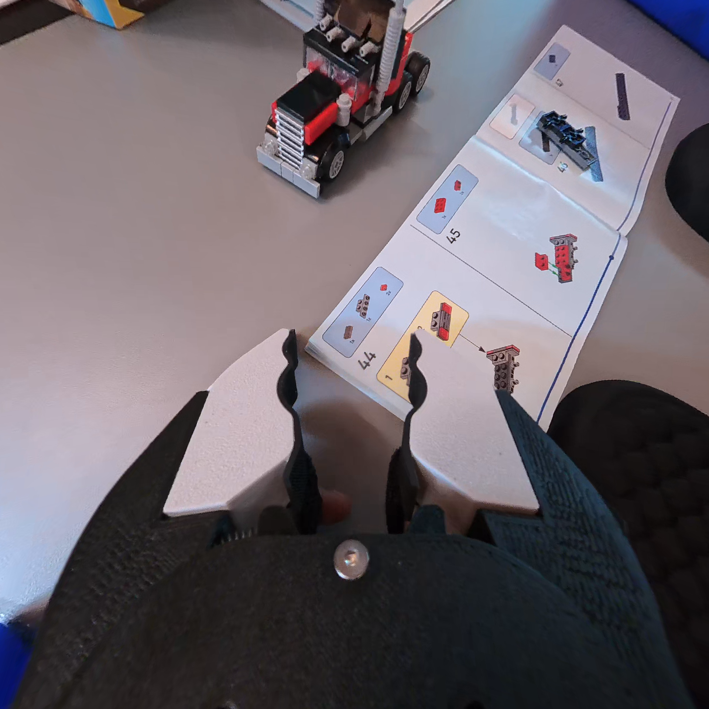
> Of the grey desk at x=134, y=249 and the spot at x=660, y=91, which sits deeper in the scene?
That would be the spot at x=660, y=91.
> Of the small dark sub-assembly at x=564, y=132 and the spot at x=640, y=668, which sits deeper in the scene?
That would be the small dark sub-assembly at x=564, y=132.
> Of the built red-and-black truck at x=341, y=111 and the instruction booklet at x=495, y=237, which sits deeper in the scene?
That would be the instruction booklet.
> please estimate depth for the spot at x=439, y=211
Looks like 18.4 centimetres.
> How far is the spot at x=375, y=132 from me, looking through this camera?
The spot at x=375, y=132 sits about 19.4 centimetres away.
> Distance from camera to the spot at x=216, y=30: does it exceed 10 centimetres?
Yes
